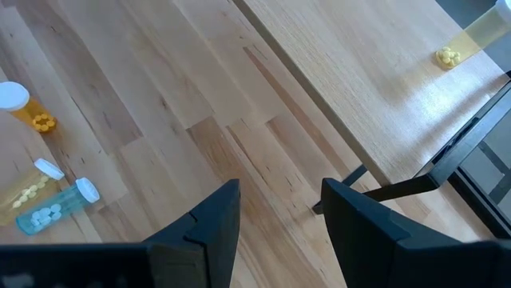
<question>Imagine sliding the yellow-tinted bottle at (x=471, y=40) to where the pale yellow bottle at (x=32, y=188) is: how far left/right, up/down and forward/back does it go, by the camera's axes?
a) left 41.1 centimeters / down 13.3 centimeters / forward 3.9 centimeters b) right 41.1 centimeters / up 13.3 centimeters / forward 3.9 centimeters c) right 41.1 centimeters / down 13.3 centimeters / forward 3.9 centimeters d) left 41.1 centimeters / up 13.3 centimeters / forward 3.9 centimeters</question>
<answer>a)</answer>
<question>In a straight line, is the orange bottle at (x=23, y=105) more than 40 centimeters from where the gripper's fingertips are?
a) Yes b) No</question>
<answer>b)</answer>
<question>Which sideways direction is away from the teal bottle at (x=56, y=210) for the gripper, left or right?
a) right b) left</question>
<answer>a)</answer>
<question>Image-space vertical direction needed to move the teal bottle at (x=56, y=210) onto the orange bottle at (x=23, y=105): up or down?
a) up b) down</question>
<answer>a)</answer>
